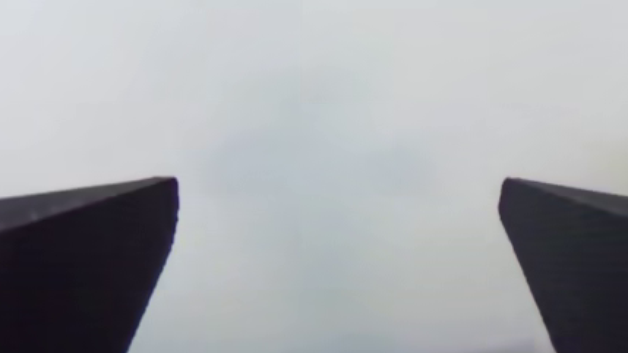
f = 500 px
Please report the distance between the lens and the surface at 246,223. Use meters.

0.381 meters

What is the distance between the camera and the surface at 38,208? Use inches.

2.6 inches

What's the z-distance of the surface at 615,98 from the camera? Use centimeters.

37.3 centimeters

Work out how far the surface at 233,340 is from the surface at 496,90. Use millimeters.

319 millimeters

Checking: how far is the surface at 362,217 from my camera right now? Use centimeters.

39.3 centimeters

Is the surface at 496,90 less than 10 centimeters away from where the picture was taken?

no

